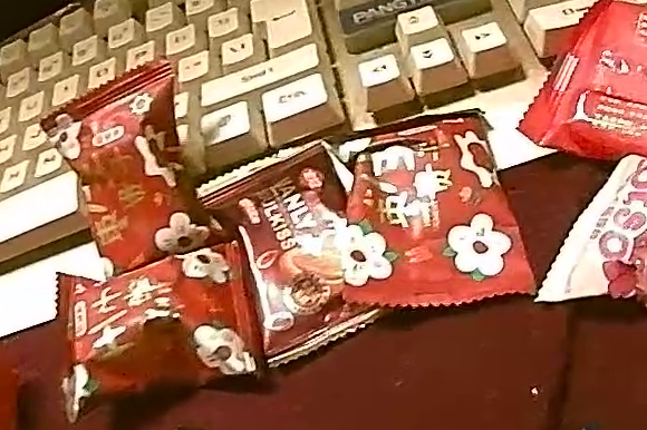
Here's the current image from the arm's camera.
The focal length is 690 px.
In the wrist camera image, which vertical direction is the keyboard at (368, 12) from the bright red snack packet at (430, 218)? Reply with down or up. Up
Does the bright red snack packet come in narrower than 9 cm? Yes
answer left or right: which way must the bright red snack packet move to be horizontally centred in the image? Left
